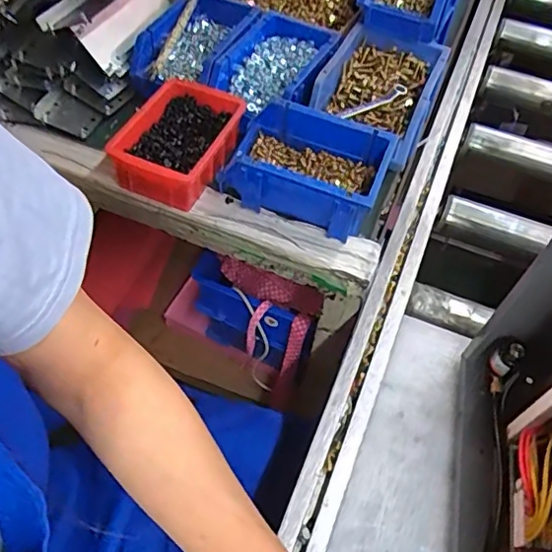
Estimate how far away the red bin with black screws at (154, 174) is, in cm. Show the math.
Edge pixels: (210, 87), (135, 193)
Physical span ≈ 14.2 cm
Span in pixels = √((210 - 135)² + (193 - 87)²) = 130 px
Focal length ≈ 550 px
Distance from the camera = focal length · physical span / span in pixels = 550 · 14.2 / 130 = 60.1 cm
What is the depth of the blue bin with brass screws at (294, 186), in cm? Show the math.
Edge pixels: (238, 144), (378, 194)
Physical span ≈ 15.4 cm
Span in pixels = √((378 - 238)² + (194 - 144)²) = 149 px
Distance from the camera = focal length · physical span / span in pixels = 550 · 15.4 / 149 = 56.8 cm
